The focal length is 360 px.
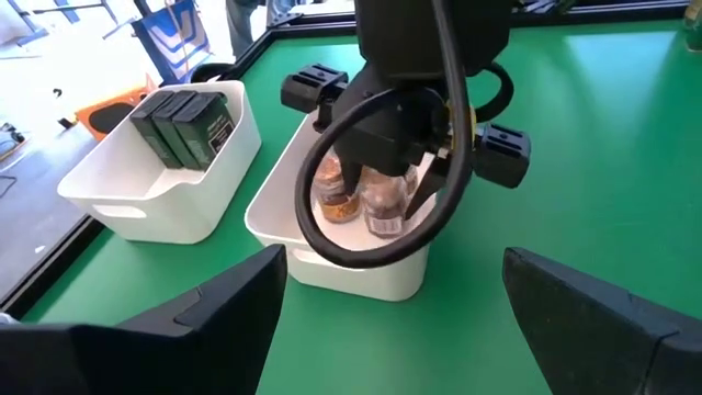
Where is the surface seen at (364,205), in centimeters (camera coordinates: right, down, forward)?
(1.0, 0.4, 31.8)

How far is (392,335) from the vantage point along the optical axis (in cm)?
27.5

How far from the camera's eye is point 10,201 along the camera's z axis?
87.75 inches

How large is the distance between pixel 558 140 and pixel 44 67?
5027mm

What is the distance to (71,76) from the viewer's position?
3.498 m

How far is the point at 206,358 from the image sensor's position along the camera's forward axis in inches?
2.45

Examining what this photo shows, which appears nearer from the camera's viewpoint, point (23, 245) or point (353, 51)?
point (353, 51)

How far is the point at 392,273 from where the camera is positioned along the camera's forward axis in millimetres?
252

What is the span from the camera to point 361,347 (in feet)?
0.898

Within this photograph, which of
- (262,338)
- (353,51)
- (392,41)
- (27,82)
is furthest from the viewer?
(27,82)

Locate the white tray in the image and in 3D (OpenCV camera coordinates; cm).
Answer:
(373, 282), at (1.5, 6.2, 27.0)

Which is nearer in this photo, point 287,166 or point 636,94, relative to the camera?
point 287,166

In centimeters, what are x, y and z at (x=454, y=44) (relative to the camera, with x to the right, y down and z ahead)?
(3.9, -6.1, 13.7)

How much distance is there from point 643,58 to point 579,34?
100mm

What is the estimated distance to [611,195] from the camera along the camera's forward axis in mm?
322

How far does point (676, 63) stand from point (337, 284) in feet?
1.623

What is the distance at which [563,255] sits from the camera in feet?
0.960

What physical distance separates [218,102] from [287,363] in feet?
0.982
